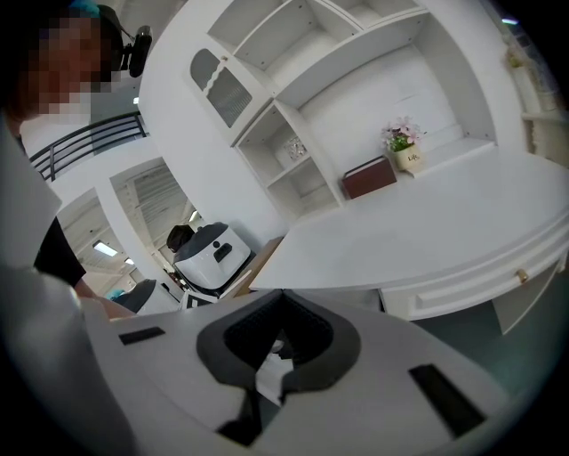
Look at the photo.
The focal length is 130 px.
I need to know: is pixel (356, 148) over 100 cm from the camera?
No.
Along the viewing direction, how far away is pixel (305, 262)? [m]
Approx. 0.373 m.
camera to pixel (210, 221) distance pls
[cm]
Approx. 151.8 cm.
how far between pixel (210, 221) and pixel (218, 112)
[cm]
Approx. 128.7 cm.
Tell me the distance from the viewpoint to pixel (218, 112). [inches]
Approx. 19.1 in.
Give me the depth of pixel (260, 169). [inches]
Approx. 24.7 in.
